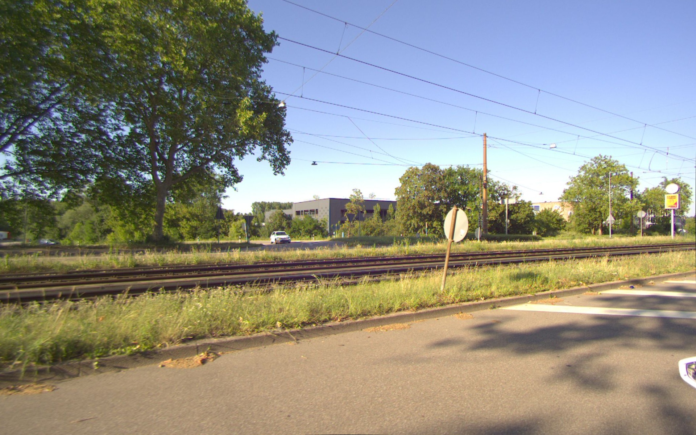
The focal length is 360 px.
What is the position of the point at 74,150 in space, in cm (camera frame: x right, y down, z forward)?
(-1828, -442, 2367)

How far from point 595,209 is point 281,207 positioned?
59.8 m

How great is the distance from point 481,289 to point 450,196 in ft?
178

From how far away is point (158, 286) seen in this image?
294 inches

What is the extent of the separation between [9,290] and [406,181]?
53.2 metres

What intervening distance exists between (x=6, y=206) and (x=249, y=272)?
28396 mm

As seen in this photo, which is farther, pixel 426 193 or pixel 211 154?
pixel 426 193

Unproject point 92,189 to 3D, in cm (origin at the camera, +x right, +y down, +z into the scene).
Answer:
(-1940, -221, 2688)

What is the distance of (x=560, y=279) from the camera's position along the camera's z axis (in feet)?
26.1

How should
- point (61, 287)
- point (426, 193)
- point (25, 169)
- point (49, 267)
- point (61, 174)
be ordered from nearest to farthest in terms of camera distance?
point (61, 287), point (49, 267), point (25, 169), point (61, 174), point (426, 193)

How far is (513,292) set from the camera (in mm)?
6809

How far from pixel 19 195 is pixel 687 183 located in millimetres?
102152

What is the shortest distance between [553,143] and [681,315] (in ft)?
102

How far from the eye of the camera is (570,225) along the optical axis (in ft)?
227

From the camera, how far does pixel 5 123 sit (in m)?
22.1

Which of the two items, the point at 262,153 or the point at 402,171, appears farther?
the point at 402,171

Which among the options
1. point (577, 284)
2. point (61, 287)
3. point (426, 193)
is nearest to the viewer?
point (61, 287)

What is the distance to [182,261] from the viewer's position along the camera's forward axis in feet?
37.3

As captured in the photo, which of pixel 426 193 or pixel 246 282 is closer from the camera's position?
pixel 246 282

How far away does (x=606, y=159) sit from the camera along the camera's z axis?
208 ft

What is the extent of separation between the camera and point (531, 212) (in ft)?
192

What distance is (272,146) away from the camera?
3111 cm

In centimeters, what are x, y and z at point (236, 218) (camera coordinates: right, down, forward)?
(-2415, -39, 7543)
